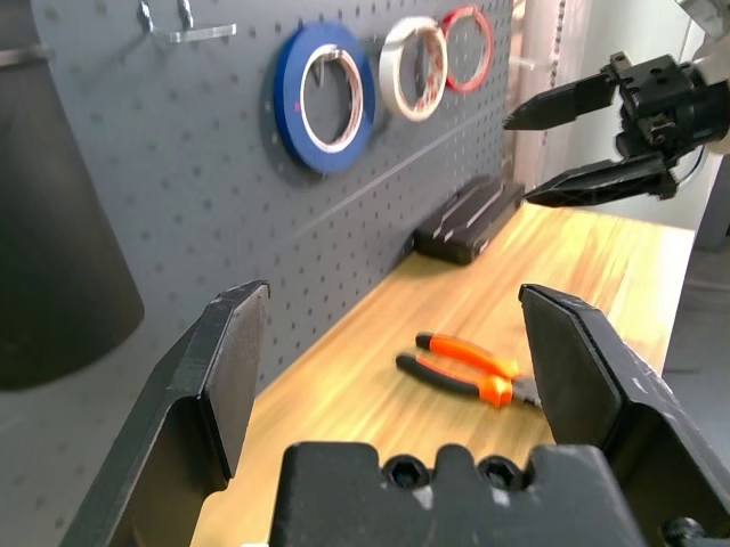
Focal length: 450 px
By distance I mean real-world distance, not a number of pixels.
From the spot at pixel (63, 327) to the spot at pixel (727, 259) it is 181.8 centimeters.
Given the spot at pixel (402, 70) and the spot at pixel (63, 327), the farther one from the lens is the spot at pixel (402, 70).
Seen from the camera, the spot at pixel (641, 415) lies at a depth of 7.6 centimeters.
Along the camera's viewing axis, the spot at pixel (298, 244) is 39.6 centimeters out.
